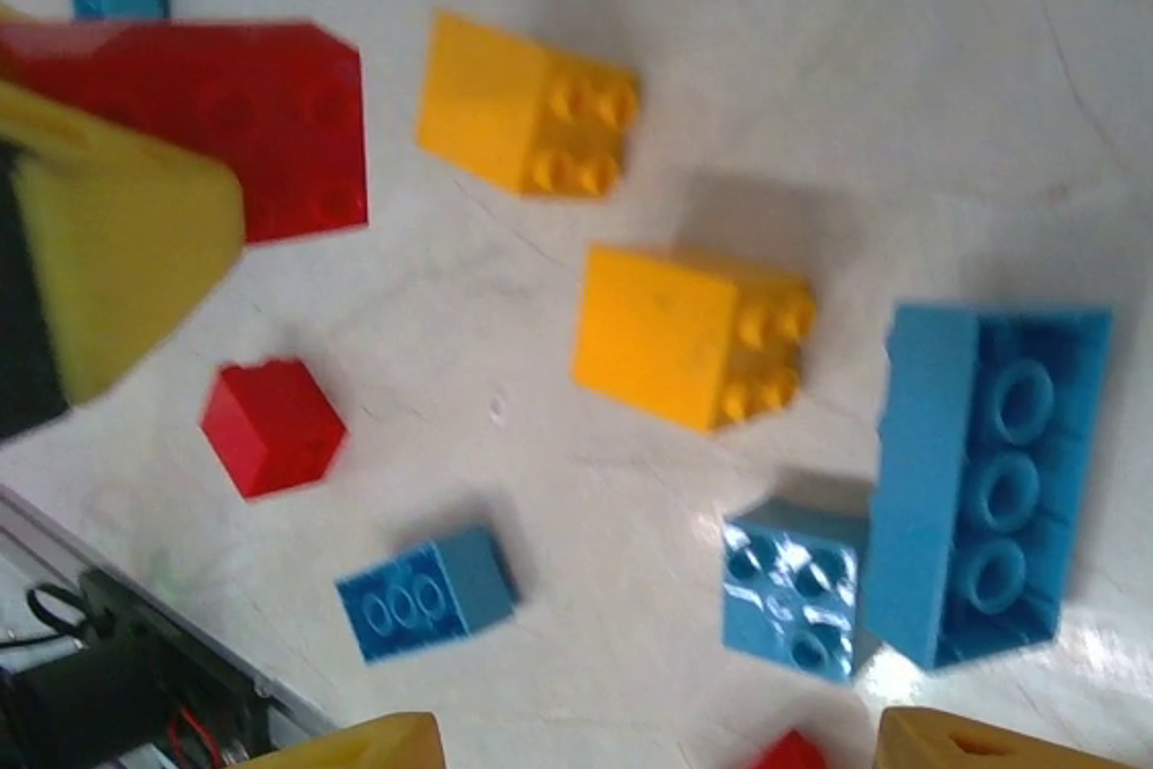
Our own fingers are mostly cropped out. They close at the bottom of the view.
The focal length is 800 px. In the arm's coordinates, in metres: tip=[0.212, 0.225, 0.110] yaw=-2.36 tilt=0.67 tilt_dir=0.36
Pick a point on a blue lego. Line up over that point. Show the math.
Blue lego: at (994, 388)
Where the gripper would land: (876, 577)
Error right in the image ≈ 0.018 m
Error up in the image ≈ 0.037 m
Image right, in the arm's axes = (cos(yaw), sin(yaw)) = (cos(-2.36), sin(-2.36)) = (-0.710, -0.704)
Image up, in the arm's axes = (-sin(yaw), cos(yaw)) = (0.704, -0.710)
Move = error right × image right + error up × image up = 0.018 × (-0.710, -0.704) + 0.037 × (0.704, -0.710) = (0.013, -0.039) m
New position = tip + move = (0.212, 0.225) + (0.013, -0.039) = (0.225, 0.186) m
Length of the move = √(0.013² + (-0.039)²) = 0.041 m
Lined up before the move (within 0.02 m)? 0.041 ≥ 0.02, so no
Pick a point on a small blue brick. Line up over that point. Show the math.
Small blue brick: at (790, 574)
Where the gripper would land: (876, 577)
Error right in the image ≈ -0.022 m
Error up in the image ≈ -0.006 m
Image right, in the arm's axes = (cos(yaw), sin(yaw)) = (cos(-2.36), sin(-2.36)) = (-0.710, -0.704)
Image up, in the arm's axes = (-sin(yaw), cos(yaw)) = (0.704, -0.710)
Move = error right × image right + error up × image up = -0.022 × (-0.710, -0.704) + (-0.006) × (0.704, -0.710) = (0.011, 0.020) m
New position = tip + move = (0.212, 0.225) + (0.011, 0.020) = (0.223, 0.245) m
Length of the move = √(0.011² + 0.020²) = 0.023 m
Lined up before the move (within 0.02 m)? 0.023 ≥ 0.02, so no
